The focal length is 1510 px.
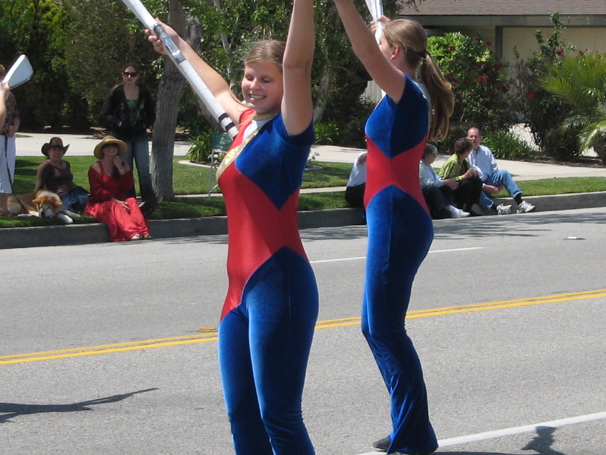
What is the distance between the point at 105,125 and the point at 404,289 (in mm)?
12257

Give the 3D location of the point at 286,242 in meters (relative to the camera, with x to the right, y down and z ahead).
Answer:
(-0.06, 0.05, 5.05)

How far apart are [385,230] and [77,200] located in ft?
38.6

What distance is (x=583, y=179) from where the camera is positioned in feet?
78.9

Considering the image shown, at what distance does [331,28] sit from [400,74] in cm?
2060

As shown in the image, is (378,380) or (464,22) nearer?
(378,380)

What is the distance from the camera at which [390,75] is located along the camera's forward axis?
19.3 ft

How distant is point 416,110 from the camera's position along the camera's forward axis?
6.23 metres

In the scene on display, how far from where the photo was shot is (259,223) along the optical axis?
5017 millimetres

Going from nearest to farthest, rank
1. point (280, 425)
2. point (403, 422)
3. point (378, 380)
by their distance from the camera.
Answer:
point (280, 425) → point (403, 422) → point (378, 380)

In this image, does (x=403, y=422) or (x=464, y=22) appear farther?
(x=464, y=22)

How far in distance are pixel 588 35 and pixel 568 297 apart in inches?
1222

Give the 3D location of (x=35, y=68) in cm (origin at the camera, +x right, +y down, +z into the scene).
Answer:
(-594, -354, 3349)

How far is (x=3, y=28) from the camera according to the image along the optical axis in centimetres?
2901

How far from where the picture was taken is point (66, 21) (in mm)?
33071

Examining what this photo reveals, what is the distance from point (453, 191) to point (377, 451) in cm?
1320

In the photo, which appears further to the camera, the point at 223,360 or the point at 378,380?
the point at 378,380

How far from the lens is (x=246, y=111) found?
5208mm

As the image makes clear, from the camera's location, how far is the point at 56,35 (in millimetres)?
33116

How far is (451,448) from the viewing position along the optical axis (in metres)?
7.09

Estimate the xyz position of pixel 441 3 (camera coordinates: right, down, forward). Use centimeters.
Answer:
(387, -626, 4185)

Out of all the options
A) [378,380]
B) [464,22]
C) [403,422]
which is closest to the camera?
[403,422]

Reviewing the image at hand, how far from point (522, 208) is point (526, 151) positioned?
883cm
